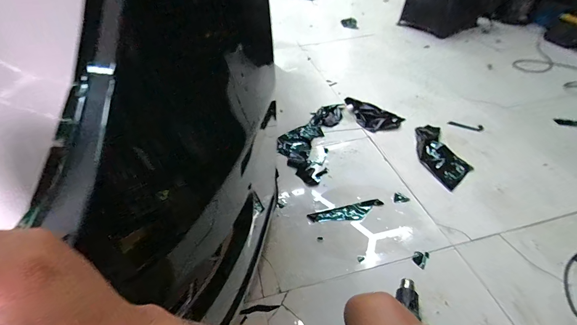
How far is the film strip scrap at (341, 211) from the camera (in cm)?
106.0
